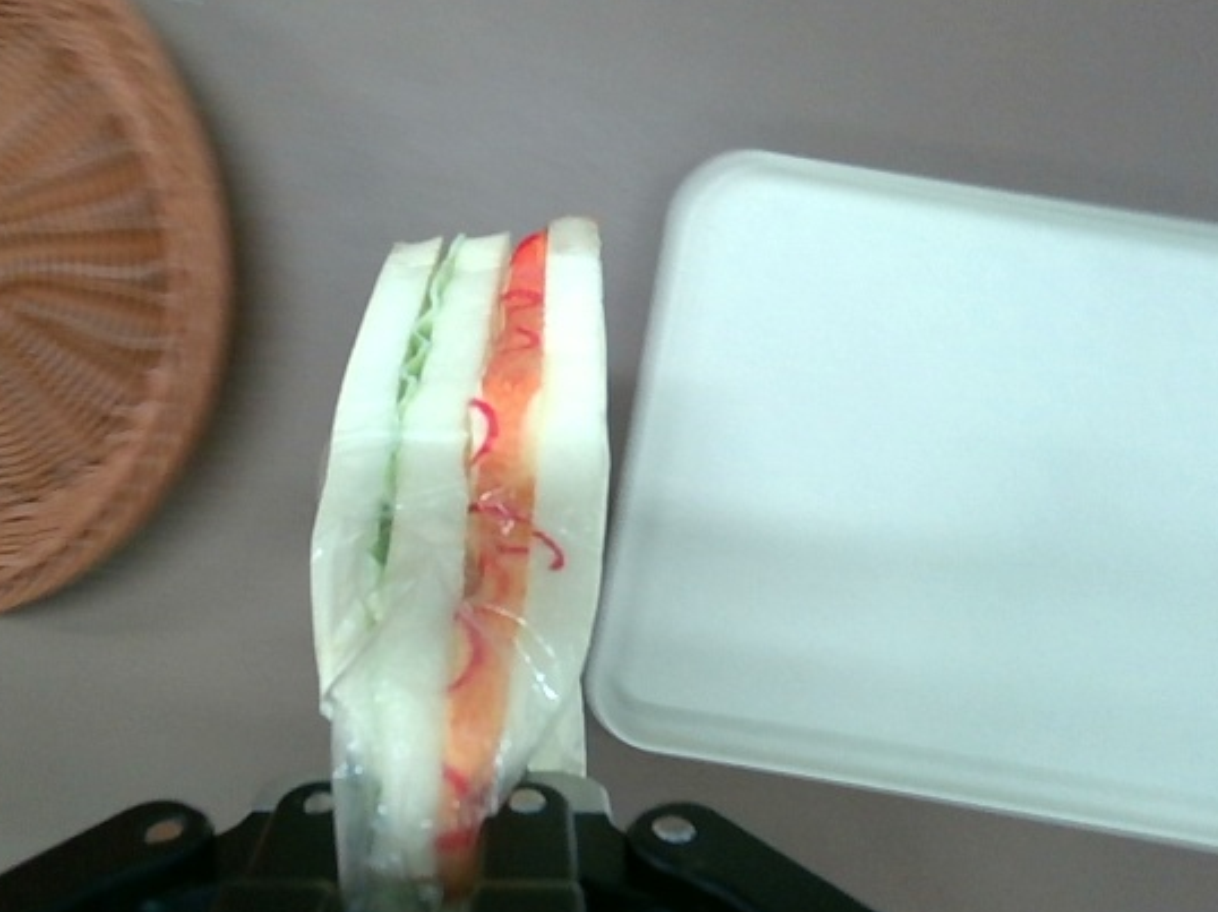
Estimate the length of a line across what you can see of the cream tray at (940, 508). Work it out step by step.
True size ≈ 26.7 cm
Opposite edges: (904, 794), (1009, 194)
Apparent size = √((1009 − 904)² + (794 − 194)²) = 609 px
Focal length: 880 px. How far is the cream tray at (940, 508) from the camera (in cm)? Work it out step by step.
Distance = focal length × true size ÷ apparent size = 880 × 26.7 ÷ 609 = 38.6 cm
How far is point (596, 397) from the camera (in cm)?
14.3
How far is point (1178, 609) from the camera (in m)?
0.380
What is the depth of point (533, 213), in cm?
37.5
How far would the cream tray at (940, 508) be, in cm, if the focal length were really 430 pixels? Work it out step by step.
Distance = focal length × true size ÷ apparent size = 430 × 26.7 ÷ 609 = 18.9 cm
